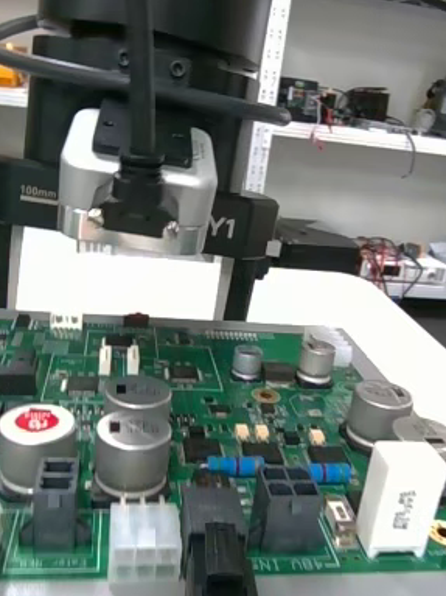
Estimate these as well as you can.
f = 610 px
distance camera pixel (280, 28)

Maybe 244.1 cm.

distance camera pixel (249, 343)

Maybe 25.7 cm.

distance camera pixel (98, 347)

Maybe 23.8 cm.

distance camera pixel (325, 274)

Maybe 92.1 cm.

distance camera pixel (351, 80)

Maybe 300.4 cm.

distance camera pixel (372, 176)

Maybe 311.0 cm.

